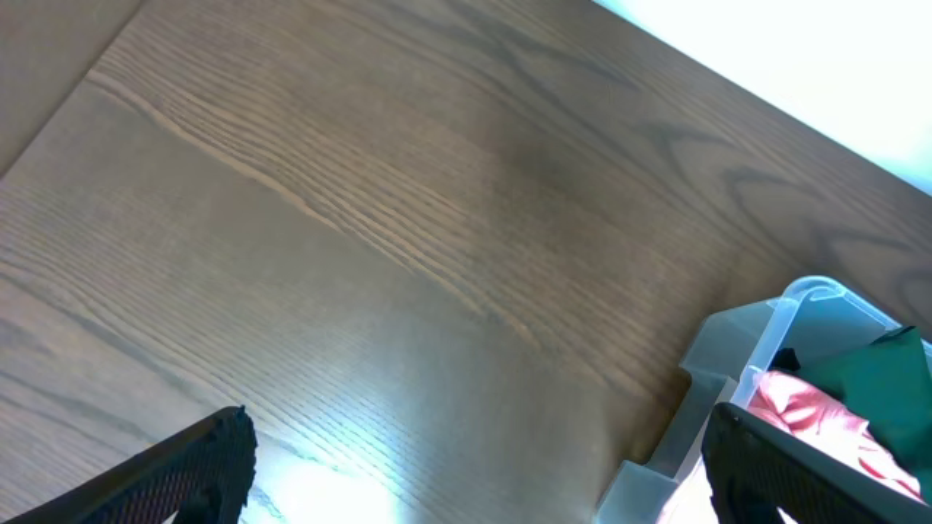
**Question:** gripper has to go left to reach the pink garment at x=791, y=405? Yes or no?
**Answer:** No

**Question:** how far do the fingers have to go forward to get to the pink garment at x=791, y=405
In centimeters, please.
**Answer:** 18.7 centimeters

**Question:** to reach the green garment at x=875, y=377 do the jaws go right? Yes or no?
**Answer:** Yes

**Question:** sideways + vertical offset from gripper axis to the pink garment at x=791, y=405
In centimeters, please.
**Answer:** Right by 23.4 centimeters; down by 16.8 centimeters

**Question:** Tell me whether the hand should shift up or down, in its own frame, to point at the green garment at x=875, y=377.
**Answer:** Down

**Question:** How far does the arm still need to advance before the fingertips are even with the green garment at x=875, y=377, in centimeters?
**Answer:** 18.8 centimeters

